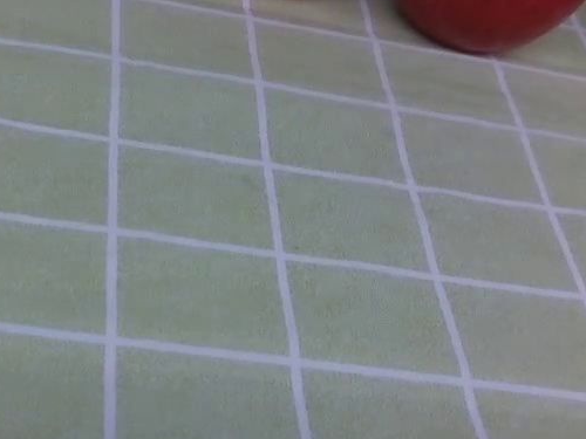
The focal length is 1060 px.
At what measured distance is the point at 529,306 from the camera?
0.304 metres

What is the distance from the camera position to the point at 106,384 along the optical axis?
0.237m

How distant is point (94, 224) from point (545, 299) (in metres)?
0.130

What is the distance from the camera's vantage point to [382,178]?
32.7cm

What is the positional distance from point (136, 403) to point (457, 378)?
0.283 ft

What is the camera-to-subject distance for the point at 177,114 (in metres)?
0.319

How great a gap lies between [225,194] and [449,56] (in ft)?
0.426

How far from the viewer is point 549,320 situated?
30.2 centimetres

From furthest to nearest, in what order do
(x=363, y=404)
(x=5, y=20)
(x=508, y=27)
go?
(x=508, y=27), (x=5, y=20), (x=363, y=404)

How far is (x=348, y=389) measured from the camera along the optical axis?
259 millimetres

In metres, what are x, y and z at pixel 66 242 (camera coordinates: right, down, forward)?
(-0.058, 0.006, 0.266)

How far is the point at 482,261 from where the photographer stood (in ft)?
1.025

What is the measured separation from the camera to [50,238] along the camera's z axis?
10.45 inches

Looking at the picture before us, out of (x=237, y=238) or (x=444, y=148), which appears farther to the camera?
(x=444, y=148)

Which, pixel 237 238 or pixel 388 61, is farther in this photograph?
pixel 388 61

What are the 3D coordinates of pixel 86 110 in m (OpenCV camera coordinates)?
(-0.060, -0.032, 0.307)

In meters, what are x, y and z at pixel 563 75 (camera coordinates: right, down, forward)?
(0.099, -0.053, 0.407)

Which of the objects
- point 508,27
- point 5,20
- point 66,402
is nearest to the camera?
point 66,402

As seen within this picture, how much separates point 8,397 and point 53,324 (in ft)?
0.079

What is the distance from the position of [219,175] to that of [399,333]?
0.227ft

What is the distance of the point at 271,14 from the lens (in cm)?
37.7
